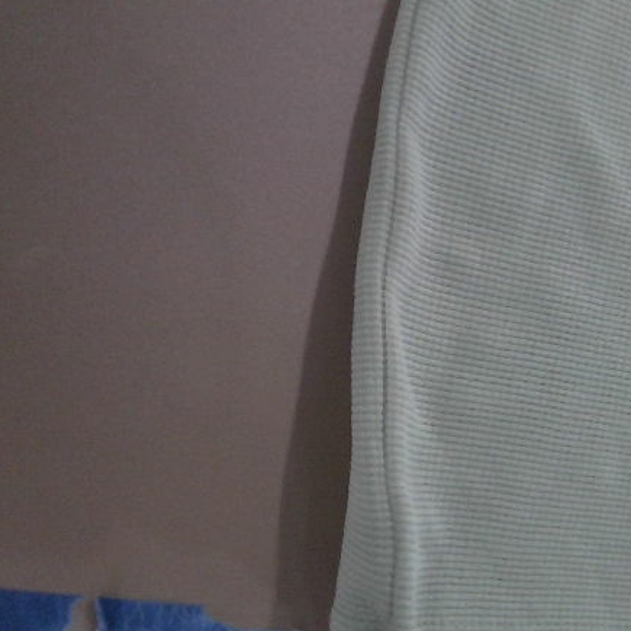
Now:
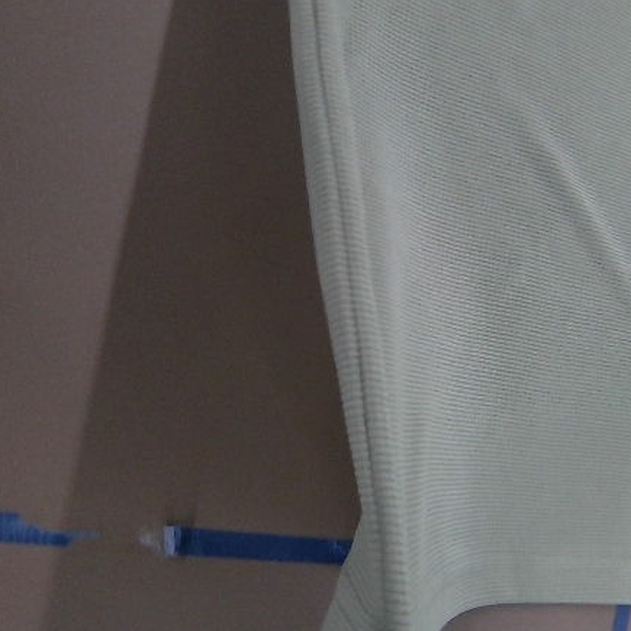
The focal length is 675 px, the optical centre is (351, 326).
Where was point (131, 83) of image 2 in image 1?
[347, 30]
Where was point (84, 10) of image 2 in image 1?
out of view
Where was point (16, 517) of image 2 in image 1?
[199, 611]
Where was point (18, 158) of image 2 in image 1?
[207, 131]
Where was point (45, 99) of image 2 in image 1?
[241, 51]
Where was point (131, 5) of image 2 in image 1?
out of view
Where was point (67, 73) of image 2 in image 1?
[269, 16]
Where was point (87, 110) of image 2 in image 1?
[293, 67]
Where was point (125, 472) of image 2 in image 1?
[334, 550]
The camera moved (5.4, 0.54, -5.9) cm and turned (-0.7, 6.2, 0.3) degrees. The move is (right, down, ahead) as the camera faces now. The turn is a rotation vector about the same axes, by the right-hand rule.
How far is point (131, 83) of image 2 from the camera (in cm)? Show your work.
Match in image 1: (347, 30)
Lens distortion: small
Without the rotation = (347, 30) rotated by (0.7, -6.2, -0.3) degrees = (272, 18)
Parallax in x = 272 - 131 = 141 px
Pixels from centre = 272 - 351 = -79 px
Depth = (focal length * move right - pixels from centre * move ahead) / parallax = (675 * 5.4 - (-79) * (-5.9)) / 141 = (3645 - 466.1) / 141 = 3178.9 / 141 = 22.5 cm
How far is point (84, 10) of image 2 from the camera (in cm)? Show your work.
Match in image 1: out of view, so can't triangulate
Depth by eye: about 21.9 cm
